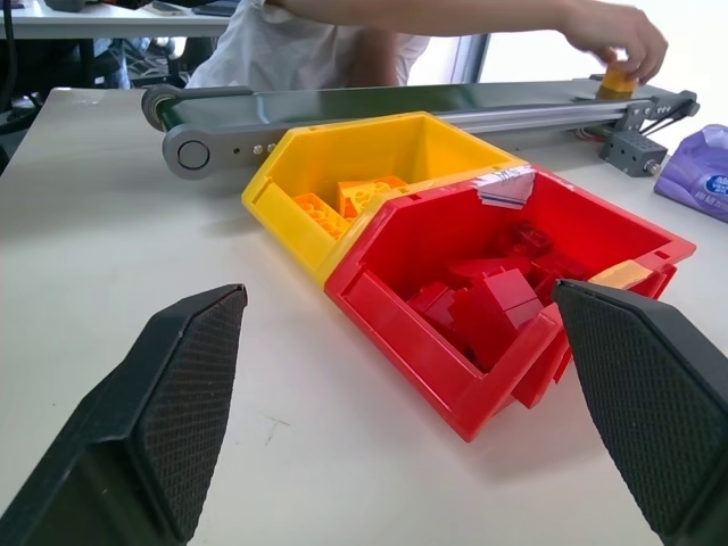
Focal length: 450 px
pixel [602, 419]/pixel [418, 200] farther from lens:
Pixel [418, 200].
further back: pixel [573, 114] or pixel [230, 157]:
Pixel [573, 114].
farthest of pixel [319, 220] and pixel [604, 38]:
Pixel [604, 38].
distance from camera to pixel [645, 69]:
559 mm.
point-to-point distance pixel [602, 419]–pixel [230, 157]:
310 mm.
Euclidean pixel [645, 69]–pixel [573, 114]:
103 mm.
